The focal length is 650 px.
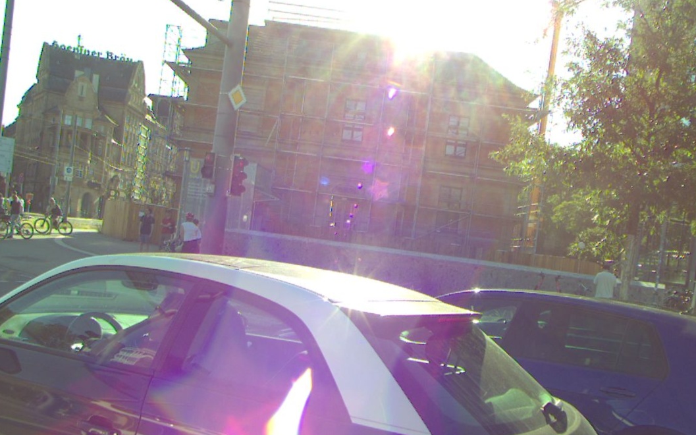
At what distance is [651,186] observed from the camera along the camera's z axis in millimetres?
9618

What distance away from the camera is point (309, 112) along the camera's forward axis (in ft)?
124

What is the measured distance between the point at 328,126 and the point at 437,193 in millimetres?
7441

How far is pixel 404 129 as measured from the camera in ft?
120

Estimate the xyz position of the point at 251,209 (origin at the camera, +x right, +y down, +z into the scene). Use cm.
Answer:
(-432, -34, 2911)

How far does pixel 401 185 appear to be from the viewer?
126 ft

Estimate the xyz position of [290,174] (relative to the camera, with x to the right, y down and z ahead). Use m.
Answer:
(-3.39, -2.41, 38.37)

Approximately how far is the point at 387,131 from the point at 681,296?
18067 millimetres

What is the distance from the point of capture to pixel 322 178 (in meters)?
37.4

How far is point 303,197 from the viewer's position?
3755cm

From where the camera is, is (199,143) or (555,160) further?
(199,143)

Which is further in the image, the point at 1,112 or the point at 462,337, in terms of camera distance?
the point at 1,112

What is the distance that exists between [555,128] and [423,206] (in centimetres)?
2729

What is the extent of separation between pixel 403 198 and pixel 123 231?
15.9m

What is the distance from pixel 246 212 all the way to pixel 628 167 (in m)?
21.7

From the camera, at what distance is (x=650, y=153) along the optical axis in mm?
9160

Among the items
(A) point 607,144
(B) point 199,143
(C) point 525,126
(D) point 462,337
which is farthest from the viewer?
(B) point 199,143

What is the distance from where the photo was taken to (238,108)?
545 inches

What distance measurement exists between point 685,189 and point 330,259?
43.4 feet

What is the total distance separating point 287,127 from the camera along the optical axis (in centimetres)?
3847

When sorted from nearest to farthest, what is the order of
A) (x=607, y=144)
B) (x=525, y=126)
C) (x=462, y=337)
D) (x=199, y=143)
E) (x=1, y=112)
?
(x=462, y=337) < (x=607, y=144) < (x=525, y=126) < (x=1, y=112) < (x=199, y=143)

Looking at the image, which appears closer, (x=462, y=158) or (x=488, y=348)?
(x=488, y=348)

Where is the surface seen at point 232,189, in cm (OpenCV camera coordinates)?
(-243, -56, 1367)
